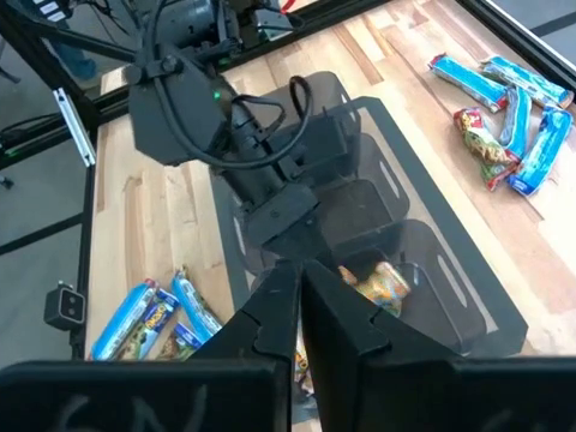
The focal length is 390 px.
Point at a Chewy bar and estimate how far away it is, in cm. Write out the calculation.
Position in the image: (484, 89)
Endpoints: (435, 57), (506, 104)
Span in pixels = sqrt((506 - 435)^2 + (104 - 57)^2) = 85 px
Actual span ≈ 12.8 cm
Depth = focal length * actual span / span in pixels = 390 * 12.8 / 85 = 58.7 cm
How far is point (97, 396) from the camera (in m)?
0.03
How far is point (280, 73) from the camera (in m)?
0.73
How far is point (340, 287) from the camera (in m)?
0.09
